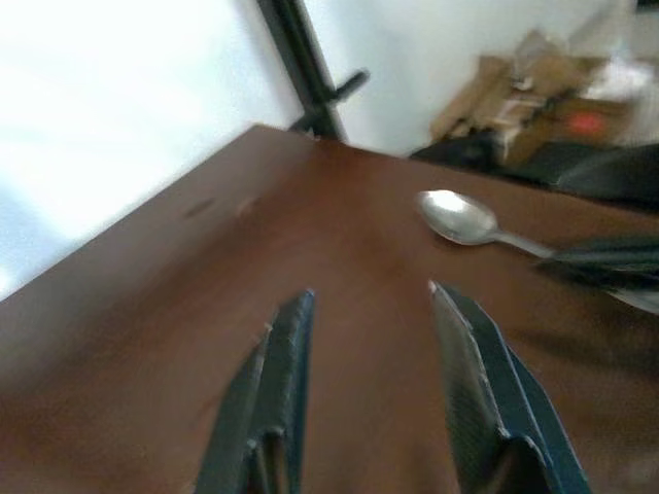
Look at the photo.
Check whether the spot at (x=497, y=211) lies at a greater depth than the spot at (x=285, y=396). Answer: yes
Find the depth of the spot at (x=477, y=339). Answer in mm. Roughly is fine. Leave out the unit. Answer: 83
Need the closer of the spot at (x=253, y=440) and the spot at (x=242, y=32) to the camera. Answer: spot at (x=253, y=440)
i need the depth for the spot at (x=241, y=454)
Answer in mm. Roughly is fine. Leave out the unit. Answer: 63
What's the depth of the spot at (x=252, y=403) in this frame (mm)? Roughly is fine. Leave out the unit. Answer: 72
